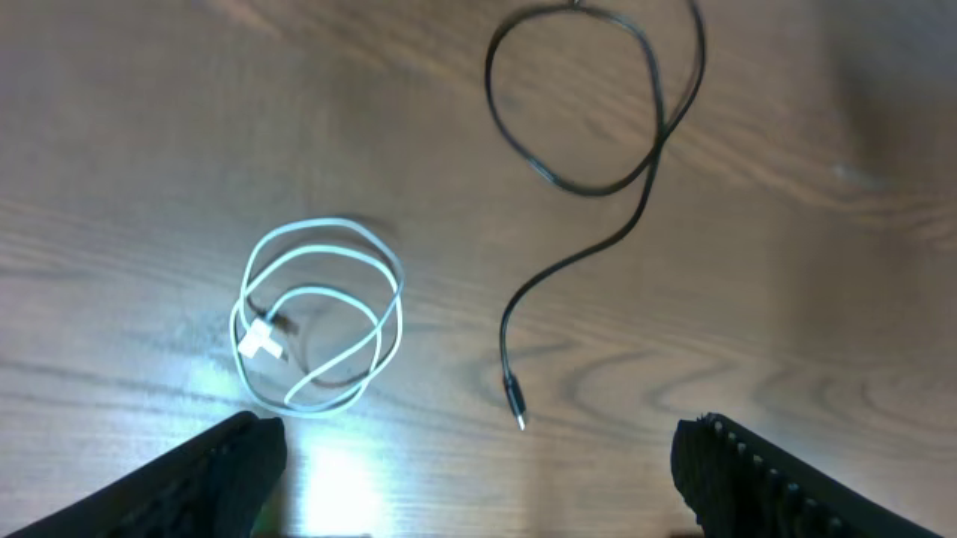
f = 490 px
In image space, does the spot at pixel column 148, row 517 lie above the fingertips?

No.

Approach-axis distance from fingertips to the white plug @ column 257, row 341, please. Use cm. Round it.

22 centimetres or so.

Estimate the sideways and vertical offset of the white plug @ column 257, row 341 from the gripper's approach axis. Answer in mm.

Move the gripper 159 millimetres to the left and 125 millimetres down.

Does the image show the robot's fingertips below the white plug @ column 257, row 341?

Yes.

